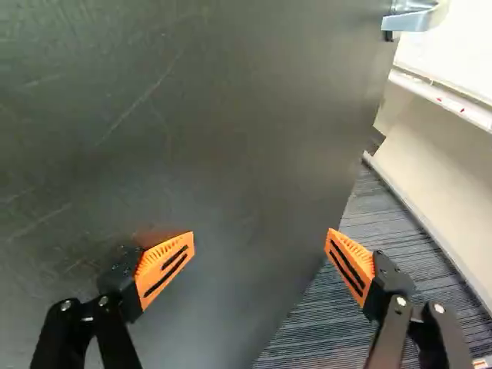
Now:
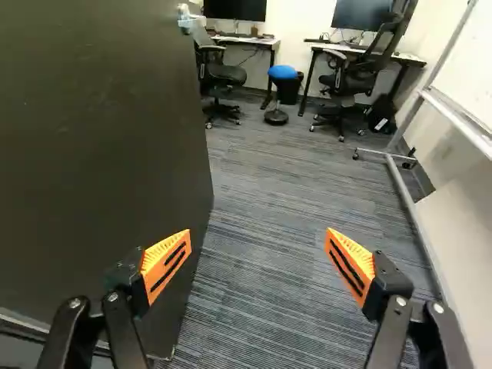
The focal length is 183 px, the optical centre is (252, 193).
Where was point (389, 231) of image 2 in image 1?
[361, 190]
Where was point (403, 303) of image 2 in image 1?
on the gripper
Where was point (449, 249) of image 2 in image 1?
[416, 186]
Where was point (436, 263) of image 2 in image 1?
[410, 202]
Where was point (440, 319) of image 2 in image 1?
on the gripper
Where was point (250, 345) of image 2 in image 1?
[277, 356]
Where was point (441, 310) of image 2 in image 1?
on the gripper
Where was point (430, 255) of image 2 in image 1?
[403, 197]
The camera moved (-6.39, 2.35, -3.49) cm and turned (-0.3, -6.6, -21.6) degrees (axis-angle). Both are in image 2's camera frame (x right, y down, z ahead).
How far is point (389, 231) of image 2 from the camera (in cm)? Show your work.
In image 1: (361, 190)
Lens distortion: small
With the camera's turn undone = (361, 190) rotated by (0.3, 6.6, 21.6) degrees = (384, 236)
Disparity in x = 384 - 389 = -5 px, too small to triangulate
Depth: about 125.9 cm
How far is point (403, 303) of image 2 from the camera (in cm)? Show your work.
In image 1: it moves with the camera, so can't triangulate
Depth: about 10.2 cm
